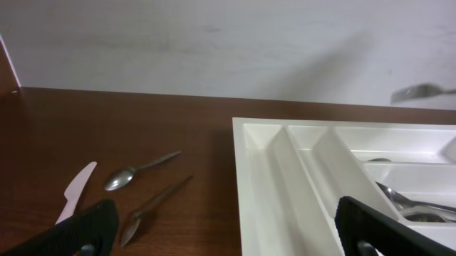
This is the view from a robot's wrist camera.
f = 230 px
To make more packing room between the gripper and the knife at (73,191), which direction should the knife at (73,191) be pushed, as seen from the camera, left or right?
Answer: left
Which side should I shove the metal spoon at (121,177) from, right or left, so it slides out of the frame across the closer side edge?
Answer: right
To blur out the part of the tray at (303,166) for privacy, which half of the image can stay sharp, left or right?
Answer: left
